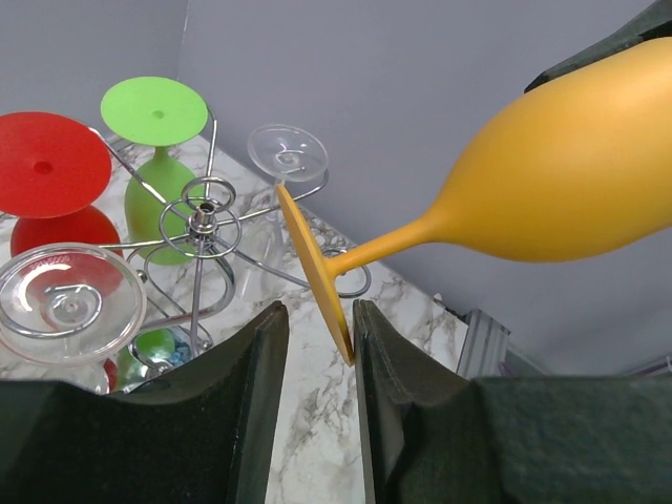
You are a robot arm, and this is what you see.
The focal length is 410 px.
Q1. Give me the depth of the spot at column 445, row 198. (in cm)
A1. Estimated at 16.9 centimeters.

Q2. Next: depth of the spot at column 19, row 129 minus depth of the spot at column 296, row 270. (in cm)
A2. Estimated -46.8 centimeters.

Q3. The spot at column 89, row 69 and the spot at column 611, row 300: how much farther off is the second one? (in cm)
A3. That's about 10.6 centimeters.

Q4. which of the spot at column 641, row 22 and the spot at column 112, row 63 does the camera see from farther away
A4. Farther: the spot at column 112, row 63

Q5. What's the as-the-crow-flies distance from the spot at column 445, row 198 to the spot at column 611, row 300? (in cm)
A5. Straight line: 68.0 centimeters.

